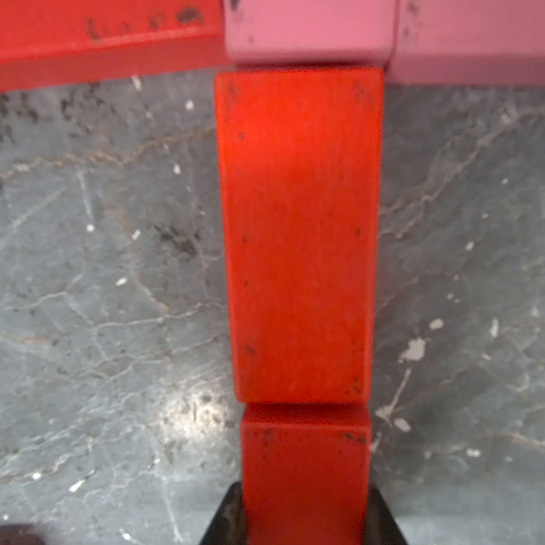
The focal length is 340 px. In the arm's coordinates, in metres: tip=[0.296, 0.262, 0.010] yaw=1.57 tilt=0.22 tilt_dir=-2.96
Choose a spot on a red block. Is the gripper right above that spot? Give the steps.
Red block: at (305, 463)
Spot straight below the gripper: (308, 500)
Offset right in the picture ≈ -0.001 m
Offset up in the picture ≈ 0.020 m
Picture right, in the arm's axes = (cos(yaw), sin(yaw)) = (cos(1.57), sin(1.57)) = (0.001, 1.000)
Picture up, in the arm's axes = (-sin(yaw), cos(yaw)) = (-1.000, 0.001)
Move = offset right * picture right + offset up * picture up = -0.001 * (0.001, 1.000) + 0.020 * (-1.000, 0.001) = (-0.020, -0.001) m
Goal = tip + move = (0.296, 0.262) + (-0.020, -0.001) = (0.276, 0.261) m
Distance to move = sqrt((-0.020)^2 + (-0.001)^2) = 0.02002 m
Lined up (within 0.02 m)? 0.02002 >= 0.02, so no
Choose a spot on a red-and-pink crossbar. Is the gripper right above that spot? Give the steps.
Red-and-pink crossbar: at (313, 26)
Spot straight below the gripper: (308, 500)
Offset right in the picture ≈ 0.000 m
Offset up in the picture ≈ 0.100 m
Picture right, in the arm's axes = (cos(yaw), sin(yaw)) = (cos(1.57), sin(1.57)) = (0.001, 1.000)
Picture up, in the arm's axes = (-sin(yaw), cos(yaw)) = (-1.000, 0.001)
Move = offset right * picture right + offset up * picture up = 0.000 * (0.001, 1.000) + 0.100 * (-1.000, 0.001) = (-0.100, 0.000) m
Goal = tip + move = (0.296, 0.262) + (-0.100, 0.000) = (0.196, 0.262) m
Distance to move = sqrt((-0.100)^2 + 0.000^2) = 0.100 m
Lined up (within 0.02 m)? 0.100 >= 0.02, so no
